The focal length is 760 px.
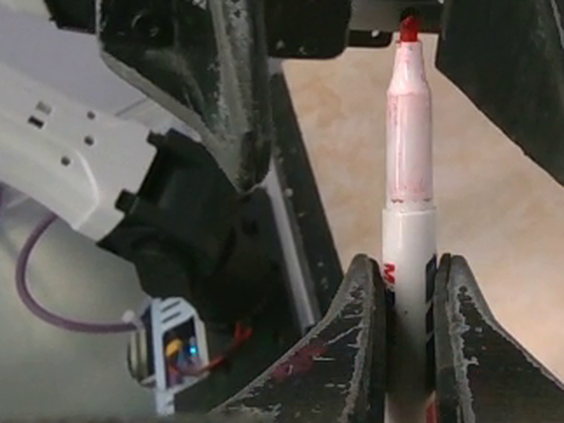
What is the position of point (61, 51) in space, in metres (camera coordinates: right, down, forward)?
(-0.206, -0.155, 0.776)

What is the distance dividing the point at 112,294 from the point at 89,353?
0.177 ft

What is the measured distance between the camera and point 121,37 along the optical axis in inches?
6.97

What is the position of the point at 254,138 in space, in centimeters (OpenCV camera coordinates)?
(-0.4, -1.2, 12.8)

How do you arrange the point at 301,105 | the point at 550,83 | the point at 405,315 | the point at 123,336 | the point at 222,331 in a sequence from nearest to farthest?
the point at 405,315, the point at 550,83, the point at 222,331, the point at 123,336, the point at 301,105

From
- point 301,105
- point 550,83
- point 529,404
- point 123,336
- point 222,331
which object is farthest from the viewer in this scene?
point 301,105

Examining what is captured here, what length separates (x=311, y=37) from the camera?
0.19 metres

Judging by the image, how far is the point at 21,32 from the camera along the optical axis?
755 mm

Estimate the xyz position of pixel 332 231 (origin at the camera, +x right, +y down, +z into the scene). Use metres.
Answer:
(0.041, 0.015, 0.594)

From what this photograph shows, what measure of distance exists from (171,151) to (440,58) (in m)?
0.33

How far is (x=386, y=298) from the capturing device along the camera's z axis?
12.5 cm

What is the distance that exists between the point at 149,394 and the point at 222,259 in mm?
135

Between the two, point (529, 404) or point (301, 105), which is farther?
point (301, 105)

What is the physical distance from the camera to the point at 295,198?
0.64 meters

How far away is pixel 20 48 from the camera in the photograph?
0.77 meters

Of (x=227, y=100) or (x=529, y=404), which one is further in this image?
(x=227, y=100)

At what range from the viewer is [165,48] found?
0.18 m

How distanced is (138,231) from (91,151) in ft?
0.18

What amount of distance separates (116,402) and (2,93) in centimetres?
25.5

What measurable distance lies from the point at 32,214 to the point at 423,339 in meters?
0.72

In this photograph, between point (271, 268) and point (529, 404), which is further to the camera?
point (271, 268)

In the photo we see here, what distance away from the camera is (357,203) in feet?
1.96

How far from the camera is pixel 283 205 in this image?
62.8 centimetres
